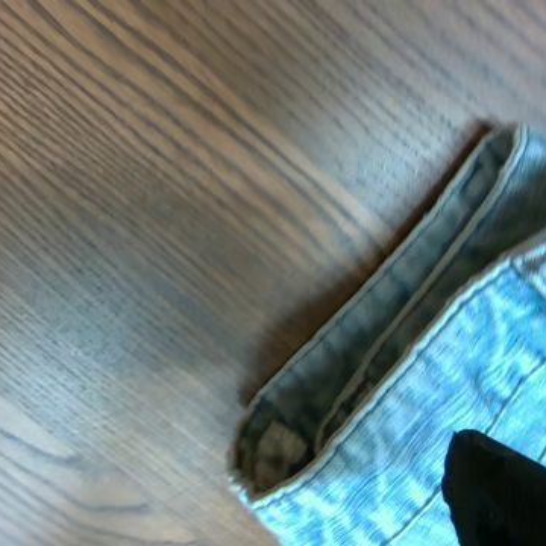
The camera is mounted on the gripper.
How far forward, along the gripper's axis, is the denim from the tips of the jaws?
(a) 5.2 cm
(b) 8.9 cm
(a)
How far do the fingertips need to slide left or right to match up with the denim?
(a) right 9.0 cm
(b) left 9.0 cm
(a)
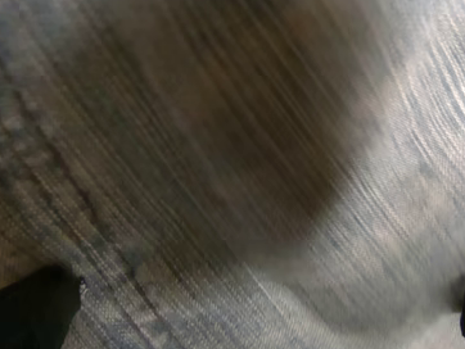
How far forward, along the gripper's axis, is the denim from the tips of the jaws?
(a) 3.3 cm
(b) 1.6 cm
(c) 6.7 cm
(b)
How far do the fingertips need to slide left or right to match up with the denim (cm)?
Right 0.5 cm.
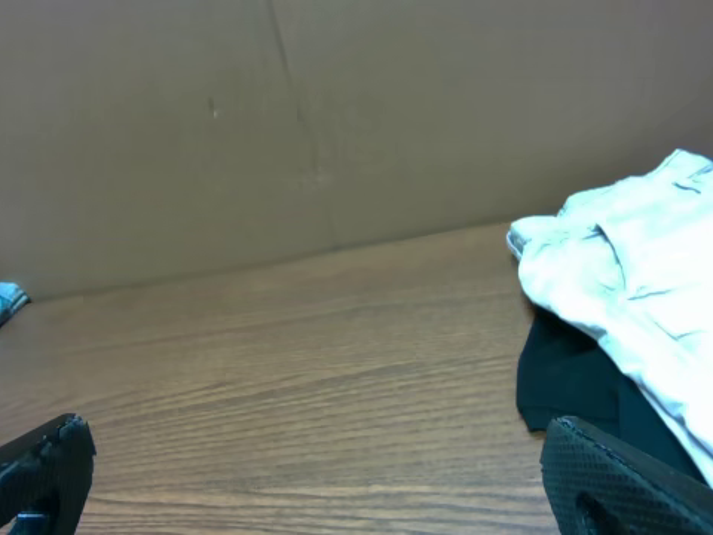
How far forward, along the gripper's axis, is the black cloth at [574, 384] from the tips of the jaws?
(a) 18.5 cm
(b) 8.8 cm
(a)
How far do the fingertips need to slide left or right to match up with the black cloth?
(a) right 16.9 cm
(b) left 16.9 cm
(a)
